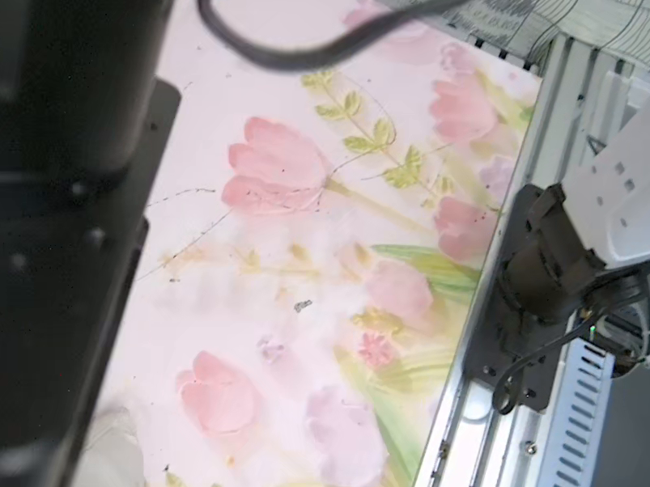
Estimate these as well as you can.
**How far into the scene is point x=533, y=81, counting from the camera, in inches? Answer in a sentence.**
The distance from the camera to point x=533, y=81 is 25.5 in.

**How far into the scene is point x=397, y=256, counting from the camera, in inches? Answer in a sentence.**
The distance from the camera to point x=397, y=256 is 20.5 in.

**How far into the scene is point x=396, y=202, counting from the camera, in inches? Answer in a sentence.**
The distance from the camera to point x=396, y=202 is 21.4 in.

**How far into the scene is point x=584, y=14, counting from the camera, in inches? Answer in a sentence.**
The distance from the camera to point x=584, y=14 is 26.1 in.

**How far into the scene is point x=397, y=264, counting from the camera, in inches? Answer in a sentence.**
The distance from the camera to point x=397, y=264 is 20.3 in.

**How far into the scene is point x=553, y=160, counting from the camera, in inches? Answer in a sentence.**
The distance from the camera to point x=553, y=160 is 23.9 in.

